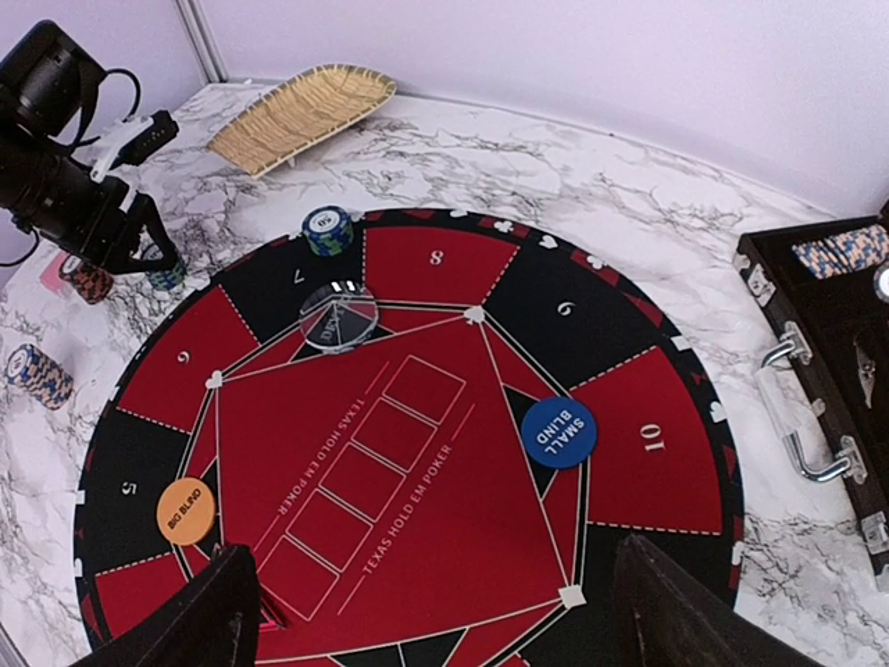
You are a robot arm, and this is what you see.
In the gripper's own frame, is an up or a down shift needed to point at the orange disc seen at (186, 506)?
Down.
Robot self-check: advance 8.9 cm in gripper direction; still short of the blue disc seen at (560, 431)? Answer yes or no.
Yes.
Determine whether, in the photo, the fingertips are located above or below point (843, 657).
Above.
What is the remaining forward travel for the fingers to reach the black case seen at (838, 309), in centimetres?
About 20.4 cm.
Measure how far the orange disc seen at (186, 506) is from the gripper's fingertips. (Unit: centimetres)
About 26.3 cm.
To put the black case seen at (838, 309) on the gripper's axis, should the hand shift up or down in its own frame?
Down.
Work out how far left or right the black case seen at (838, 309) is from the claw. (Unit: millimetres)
Right 326 mm.
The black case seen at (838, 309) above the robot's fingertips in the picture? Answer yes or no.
Yes.
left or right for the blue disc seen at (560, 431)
Right.
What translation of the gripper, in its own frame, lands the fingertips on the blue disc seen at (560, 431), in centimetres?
Right 8.0 cm, down 9.6 cm, forward 17.1 cm.
